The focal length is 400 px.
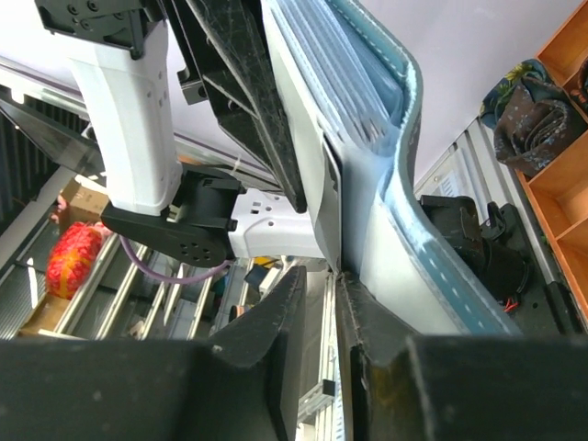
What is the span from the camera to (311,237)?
0.402 metres

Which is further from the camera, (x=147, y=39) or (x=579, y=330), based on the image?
(x=579, y=330)

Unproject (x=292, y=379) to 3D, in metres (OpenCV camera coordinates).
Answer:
(0.000, 0.036, 0.090)

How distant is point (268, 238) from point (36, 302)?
13.290 feet

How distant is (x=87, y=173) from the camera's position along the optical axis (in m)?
0.781

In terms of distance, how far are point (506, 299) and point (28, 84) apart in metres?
0.775

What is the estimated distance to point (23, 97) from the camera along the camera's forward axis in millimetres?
690

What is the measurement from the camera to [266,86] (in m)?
0.136

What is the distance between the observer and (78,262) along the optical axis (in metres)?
3.661

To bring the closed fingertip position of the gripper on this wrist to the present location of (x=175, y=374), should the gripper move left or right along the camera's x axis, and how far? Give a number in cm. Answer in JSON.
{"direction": "left", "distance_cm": 1.9}

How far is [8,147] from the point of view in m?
3.563

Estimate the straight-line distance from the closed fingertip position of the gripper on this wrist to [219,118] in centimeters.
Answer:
8.9

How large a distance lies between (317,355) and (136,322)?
3.355 meters

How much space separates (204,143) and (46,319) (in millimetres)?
3558

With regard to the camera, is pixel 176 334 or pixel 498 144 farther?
pixel 176 334

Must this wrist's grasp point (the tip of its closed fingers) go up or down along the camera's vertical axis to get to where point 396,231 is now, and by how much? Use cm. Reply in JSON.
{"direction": "up", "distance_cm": 1.8}

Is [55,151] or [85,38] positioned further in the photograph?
[55,151]

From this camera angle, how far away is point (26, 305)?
3705 mm

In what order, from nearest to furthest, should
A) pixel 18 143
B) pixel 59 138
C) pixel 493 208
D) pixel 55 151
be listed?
pixel 493 208 → pixel 59 138 → pixel 55 151 → pixel 18 143

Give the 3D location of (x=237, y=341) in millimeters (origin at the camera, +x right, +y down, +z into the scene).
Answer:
(-11, 23, 77)

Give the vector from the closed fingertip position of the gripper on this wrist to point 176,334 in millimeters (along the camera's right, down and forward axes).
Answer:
(-1095, 1053, 3653)

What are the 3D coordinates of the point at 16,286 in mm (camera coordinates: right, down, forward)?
(-2480, 593, 3755)

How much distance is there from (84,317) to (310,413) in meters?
3.556

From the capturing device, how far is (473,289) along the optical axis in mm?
77

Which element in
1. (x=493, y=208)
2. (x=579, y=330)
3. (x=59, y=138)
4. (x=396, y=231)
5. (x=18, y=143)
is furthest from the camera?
(x=18, y=143)

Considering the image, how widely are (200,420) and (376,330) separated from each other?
0.170 feet

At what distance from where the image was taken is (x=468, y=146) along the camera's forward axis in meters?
0.640
